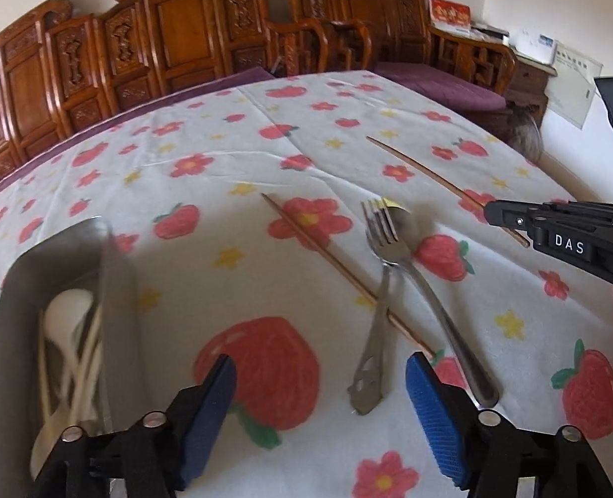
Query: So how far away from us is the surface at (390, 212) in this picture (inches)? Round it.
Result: ~10 inches
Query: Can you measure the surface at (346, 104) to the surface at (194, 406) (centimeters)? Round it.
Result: ~50 centimeters
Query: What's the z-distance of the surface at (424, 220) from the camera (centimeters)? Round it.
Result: ~26 centimeters
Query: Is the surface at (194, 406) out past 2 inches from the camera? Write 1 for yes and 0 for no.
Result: 1
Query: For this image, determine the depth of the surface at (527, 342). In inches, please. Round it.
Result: ~7 inches
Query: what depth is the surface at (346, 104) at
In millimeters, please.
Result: ~472 millimeters
